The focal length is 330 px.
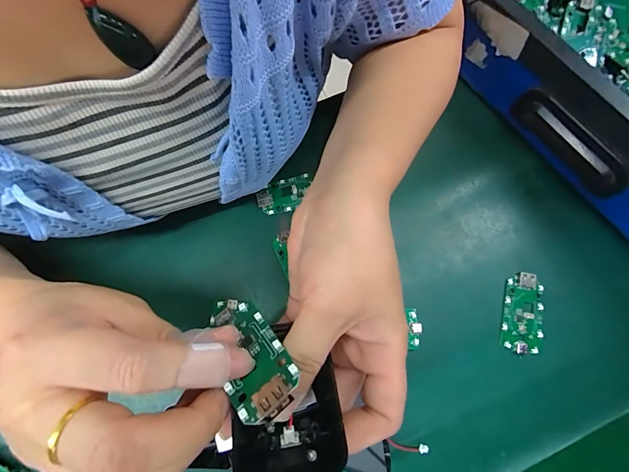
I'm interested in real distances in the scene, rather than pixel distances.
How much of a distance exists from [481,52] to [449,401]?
11.56 inches

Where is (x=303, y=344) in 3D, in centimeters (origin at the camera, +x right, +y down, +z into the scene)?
(-0.5, 4.5, 14.0)

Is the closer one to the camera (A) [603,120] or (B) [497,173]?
(A) [603,120]

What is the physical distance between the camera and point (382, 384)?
0.150 m

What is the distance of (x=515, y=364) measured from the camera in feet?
0.872

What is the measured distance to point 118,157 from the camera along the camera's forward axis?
192mm

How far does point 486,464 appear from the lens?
246mm

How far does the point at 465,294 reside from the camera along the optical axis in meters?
0.279

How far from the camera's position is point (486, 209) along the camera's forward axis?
0.294 meters

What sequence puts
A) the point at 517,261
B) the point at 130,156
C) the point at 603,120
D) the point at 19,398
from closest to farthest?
1. the point at 19,398
2. the point at 130,156
3. the point at 603,120
4. the point at 517,261

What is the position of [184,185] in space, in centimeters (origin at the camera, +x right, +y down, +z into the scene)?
(-9.0, -3.5, 22.9)

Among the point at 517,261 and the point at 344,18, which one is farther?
the point at 517,261

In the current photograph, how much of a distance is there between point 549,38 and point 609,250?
0.594ft

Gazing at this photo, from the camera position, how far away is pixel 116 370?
10.8 centimetres

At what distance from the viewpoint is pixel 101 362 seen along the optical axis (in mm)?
109

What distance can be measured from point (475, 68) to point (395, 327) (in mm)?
270

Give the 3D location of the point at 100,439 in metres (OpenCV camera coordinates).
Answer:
(-0.065, 0.062, 0.102)

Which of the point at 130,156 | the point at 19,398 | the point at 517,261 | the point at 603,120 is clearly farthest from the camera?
the point at 517,261

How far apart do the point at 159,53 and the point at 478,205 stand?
10.42 inches

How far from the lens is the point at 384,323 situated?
0.148 m

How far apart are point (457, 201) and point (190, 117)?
0.227 metres

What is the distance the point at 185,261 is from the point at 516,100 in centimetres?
31.6

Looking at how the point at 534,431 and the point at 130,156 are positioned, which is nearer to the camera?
the point at 130,156
